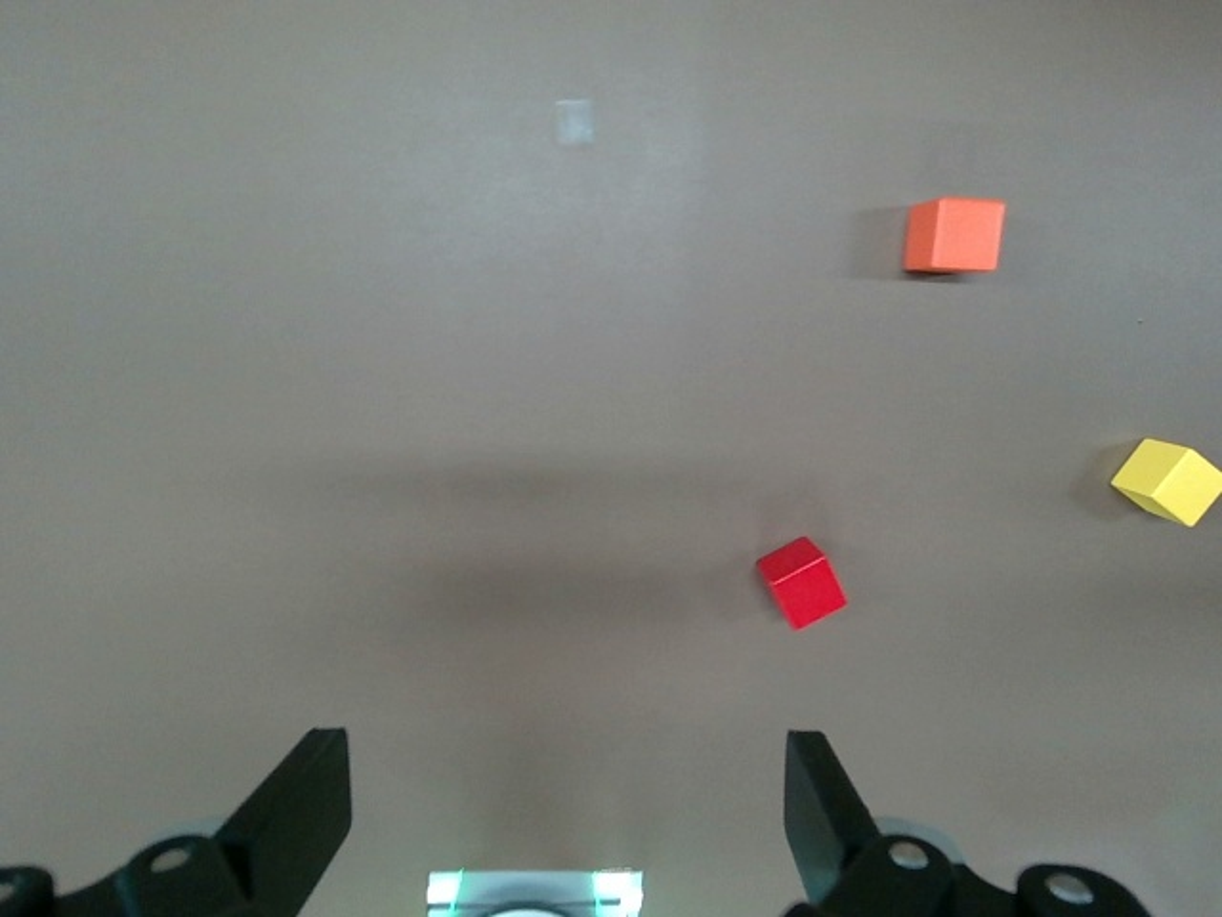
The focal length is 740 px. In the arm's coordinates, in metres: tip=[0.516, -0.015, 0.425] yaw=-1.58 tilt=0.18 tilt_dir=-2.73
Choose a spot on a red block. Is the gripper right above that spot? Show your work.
Red block: at (799, 574)
Where the gripper would land: (563, 411)
Error right in the image ≈ 0.179 m
Error up in the image ≈ -0.126 m
Image right, in the arm's axes = (cos(yaw), sin(yaw)) = (cos(-1.58), sin(-1.58)) = (-0.009, -1.000)
Image up, in the arm's axes = (-sin(yaw), cos(yaw)) = (1.000, -0.009)
Move = error right × image right + error up × image up = 0.179 × (-0.009, -1.000) + (-0.126) × (1.000, -0.009) = (-0.128, -0.178) m
New position = tip + move = (0.516, -0.015) + (-0.128, -0.178) = (0.388, -0.193) m
Distance to move = √((-0.128)² + (-0.178)²) = 0.219 m
Lined up (within 0.02 m)? 0.219 ≥ 0.02, so no
